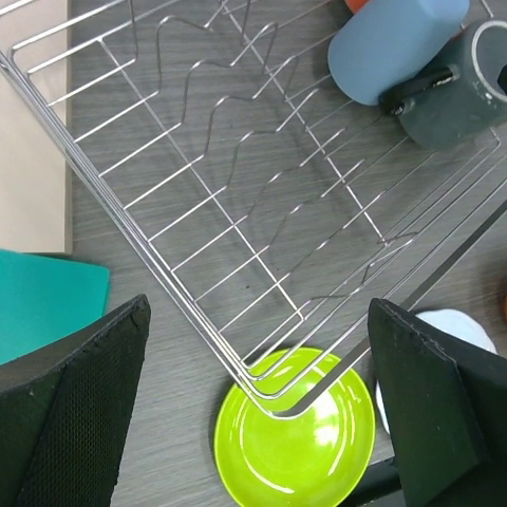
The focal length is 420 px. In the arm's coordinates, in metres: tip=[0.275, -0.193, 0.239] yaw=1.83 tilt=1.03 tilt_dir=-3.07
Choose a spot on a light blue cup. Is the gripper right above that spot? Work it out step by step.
Light blue cup: at (392, 37)
Spot straight below the gripper: (189, 306)
Offset right in the picture: about 0.135 m
Offset up in the picture: about 0.204 m
Picture right, in the arm's axes = (cos(yaw), sin(yaw)) = (cos(1.83), sin(1.83)) = (-0.256, 0.967)
Picture up, in the arm's axes = (-sin(yaw), cos(yaw)) = (-0.967, -0.256)
Move = offset right * picture right + offset up * picture up = 0.135 * (-0.256, 0.967) + 0.204 * (-0.967, -0.256) = (-0.232, 0.078) m
Target = tip + move = (0.275, -0.193) + (-0.232, 0.078) = (0.043, -0.115) m
Length of the move = sqrt((-0.232)^2 + 0.078^2) = 0.245 m
Lined up (within 0.02 m)? 0.245 >= 0.02, so no
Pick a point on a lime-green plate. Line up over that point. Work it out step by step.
Lime-green plate: at (305, 459)
Spot straight below the gripper: (189, 306)
Offset right in the picture: about 0.107 m
Offset up in the picture: about -0.139 m
Picture right, in the arm's axes = (cos(yaw), sin(yaw)) = (cos(1.83), sin(1.83)) = (-0.256, 0.967)
Picture up, in the arm's axes = (-sin(yaw), cos(yaw)) = (-0.967, -0.256)
Move = offset right * picture right + offset up * picture up = 0.107 * (-0.256, 0.967) + (-0.139) * (-0.967, -0.256) = (0.107, 0.139) m
Target = tip + move = (0.275, -0.193) + (0.107, 0.139) = (0.382, -0.054) m
Length of the move = sqrt(0.107^2 + 0.139^2) = 0.175 m
Lined up already (within 0.02 m)? 0.175 >= 0.02, so no
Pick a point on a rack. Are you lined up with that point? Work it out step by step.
Rack: at (288, 200)
Spot straight below the gripper: (189, 306)
Offset right in the picture: about 0.091 m
Offset up in the picture: about 0.100 m
Picture right, in the arm's axes = (cos(yaw), sin(yaw)) = (cos(1.83), sin(1.83)) = (-0.256, 0.967)
Picture up, in the arm's axes = (-sin(yaw), cos(yaw)) = (-0.967, -0.256)
Move = offset right * picture right + offset up * picture up = 0.091 * (-0.256, 0.967) + 0.100 * (-0.967, -0.256) = (-0.120, 0.062) m
Target = tip + move = (0.275, -0.193) + (-0.120, 0.062) = (0.155, -0.131) m
Length of the move = sqrt((-0.120)^2 + 0.062^2) = 0.135 m
Lined up (within 0.02 m)? 0.135 >= 0.02, so no
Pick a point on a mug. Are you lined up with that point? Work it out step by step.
Mug: at (453, 100)
Spot straight below the gripper: (189, 306)
Offset right in the picture: about 0.201 m
Offset up in the picture: about 0.170 m
Picture right, in the arm's axes = (cos(yaw), sin(yaw)) = (cos(1.83), sin(1.83)) = (-0.256, 0.967)
Picture up, in the arm's axes = (-sin(yaw), cos(yaw)) = (-0.967, -0.256)
Move = offset right * picture right + offset up * picture up = 0.201 * (-0.256, 0.967) + 0.170 * (-0.967, -0.256) = (-0.216, 0.151) m
Target = tip + move = (0.275, -0.193) + (-0.216, 0.151) = (0.059, -0.042) m
Length of the move = sqrt((-0.216)^2 + 0.151^2) = 0.264 m
Lined up (within 0.02 m)? 0.264 >= 0.02, so no
